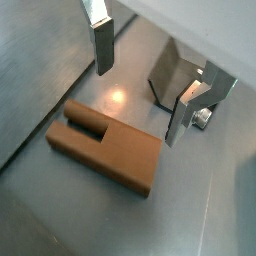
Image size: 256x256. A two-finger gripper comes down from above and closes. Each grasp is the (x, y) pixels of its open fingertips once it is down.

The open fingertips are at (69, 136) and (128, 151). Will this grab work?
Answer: No

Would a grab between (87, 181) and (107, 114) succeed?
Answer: Yes

